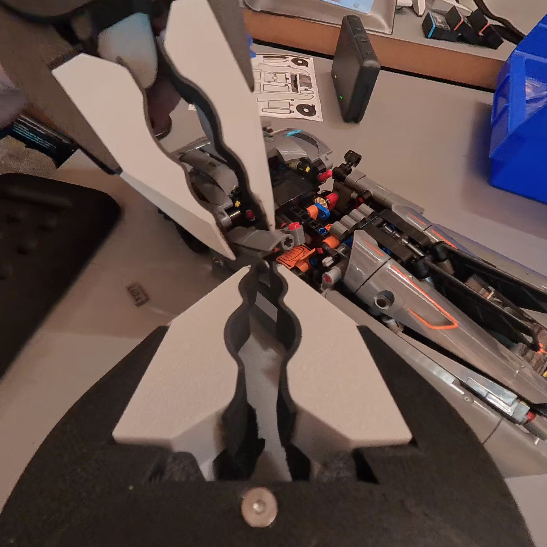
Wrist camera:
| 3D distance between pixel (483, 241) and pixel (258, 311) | 20.8 centimetres |
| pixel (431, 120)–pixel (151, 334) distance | 42.0 centimetres |
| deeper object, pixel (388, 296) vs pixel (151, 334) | pixel (388, 296) |
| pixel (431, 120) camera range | 38.6 centimetres |
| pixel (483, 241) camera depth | 27.2 centimetres |
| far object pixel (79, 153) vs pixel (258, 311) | pixel (79, 153) |
